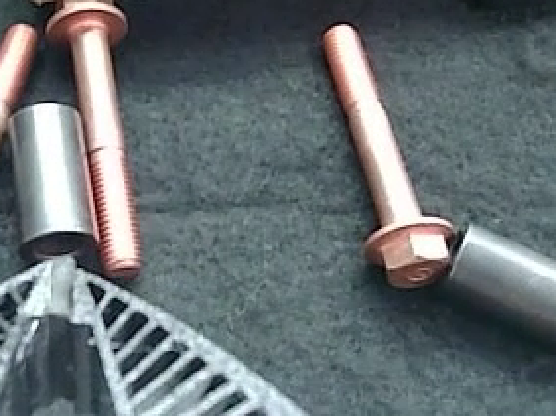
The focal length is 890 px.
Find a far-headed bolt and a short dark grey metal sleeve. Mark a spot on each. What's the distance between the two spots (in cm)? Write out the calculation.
Far-headed bolt: pixel (407, 243), depth: about 21.7 cm
Short dark grey metal sleeve: pixel (547, 298), depth: about 21.0 cm
Offset across the image: about 3.3 cm
Depth offset = 21.7 - 21.0 = 0.7 cm
Total distance = sqrt(offset across the image^2 + depth offset^2) = sqrt(3.3^2 + 0.7^2) = 3.4 cm
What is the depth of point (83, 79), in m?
0.250
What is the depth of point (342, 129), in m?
0.253
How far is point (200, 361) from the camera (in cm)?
10.8
